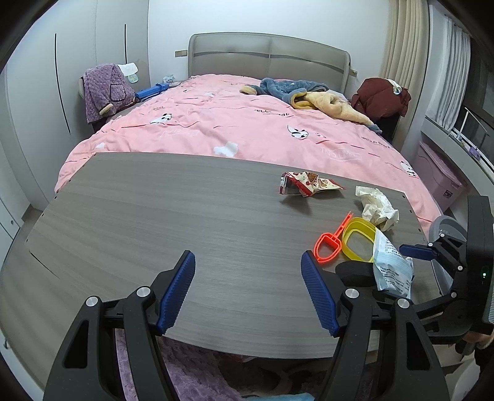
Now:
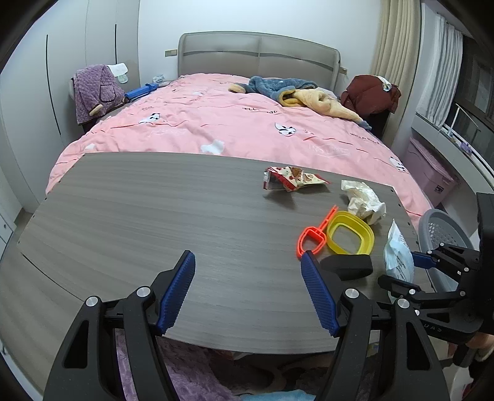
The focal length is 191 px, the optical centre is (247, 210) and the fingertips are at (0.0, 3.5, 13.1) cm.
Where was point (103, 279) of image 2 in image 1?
[109, 279]
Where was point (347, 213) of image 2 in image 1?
[362, 219]
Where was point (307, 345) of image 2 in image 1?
[311, 350]
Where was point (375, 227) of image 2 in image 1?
[388, 233]
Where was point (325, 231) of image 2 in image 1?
[340, 238]
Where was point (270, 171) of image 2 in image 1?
[287, 176]
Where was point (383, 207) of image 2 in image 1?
[397, 214]
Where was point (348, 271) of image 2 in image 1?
[361, 278]
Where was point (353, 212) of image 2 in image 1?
[367, 218]
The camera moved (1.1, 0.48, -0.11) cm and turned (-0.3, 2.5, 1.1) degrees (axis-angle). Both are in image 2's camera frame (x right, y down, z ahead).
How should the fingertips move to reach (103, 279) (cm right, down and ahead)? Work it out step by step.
Match in image 1: (109, 279)
Lens distortion: too large to triangulate
Depth by eye ≈ 16.8 cm
Right of the camera ≈ -17.4 cm
Down from the camera ≈ 8.3 cm
Offset = (right, down, depth) − fingertips = (-17.4, 8.3, 16.8) − (0.0, 3.5, 13.1) = (-17.4, 4.8, 3.7) cm
Is that point where the fingertips would close? no
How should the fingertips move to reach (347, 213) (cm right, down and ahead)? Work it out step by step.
Match in image 1: (362, 219)
Lens distortion: too large to triangulate
Depth by eye ≈ 25.2 cm
Right of the camera ≈ 14.6 cm
Down from the camera ≈ 0.4 cm
Offset = (right, down, depth) − fingertips = (14.6, 0.4, 25.2) − (0.0, 3.5, 13.1) = (14.6, -3.1, 12.1) cm
Is that point where the fingertips would close? no
